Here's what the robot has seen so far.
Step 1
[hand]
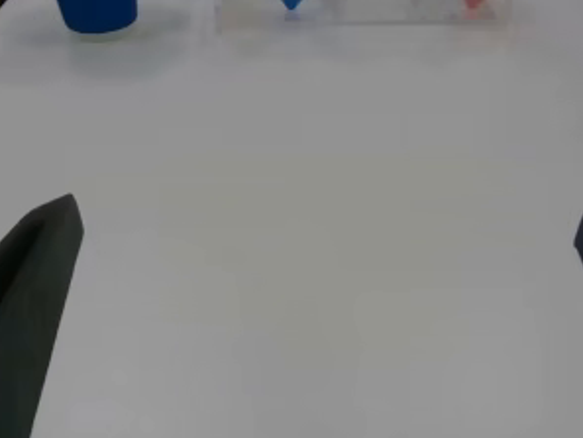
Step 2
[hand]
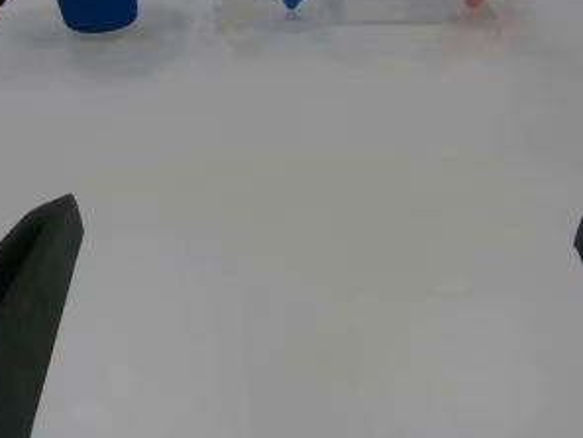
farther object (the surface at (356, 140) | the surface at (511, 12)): The surface at (511, 12).
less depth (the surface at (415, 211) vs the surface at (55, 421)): The surface at (55, 421).
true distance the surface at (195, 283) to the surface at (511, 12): 15.4 inches.
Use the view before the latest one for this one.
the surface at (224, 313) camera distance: 11.5 inches.
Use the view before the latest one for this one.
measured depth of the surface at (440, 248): 12.8 inches.
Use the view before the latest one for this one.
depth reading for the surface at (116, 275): 12.2 inches.
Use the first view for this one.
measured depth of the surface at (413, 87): 17.6 inches.
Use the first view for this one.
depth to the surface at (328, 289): 11.9 inches.
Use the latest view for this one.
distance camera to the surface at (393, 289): 11.9 inches.
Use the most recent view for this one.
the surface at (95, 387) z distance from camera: 10.3 inches.
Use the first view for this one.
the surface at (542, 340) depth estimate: 11.0 inches.
